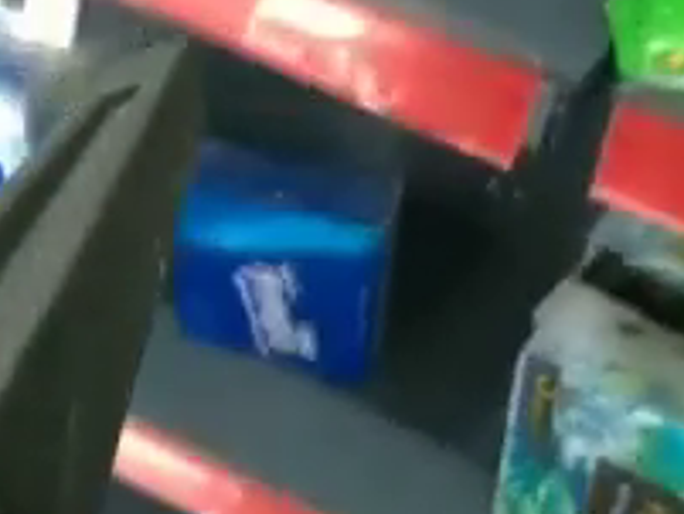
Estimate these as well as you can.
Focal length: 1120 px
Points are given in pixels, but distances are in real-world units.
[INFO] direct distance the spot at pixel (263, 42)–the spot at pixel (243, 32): 1 cm
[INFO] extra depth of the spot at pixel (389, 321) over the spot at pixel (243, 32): 38 cm
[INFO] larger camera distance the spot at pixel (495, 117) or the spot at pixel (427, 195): the spot at pixel (427, 195)
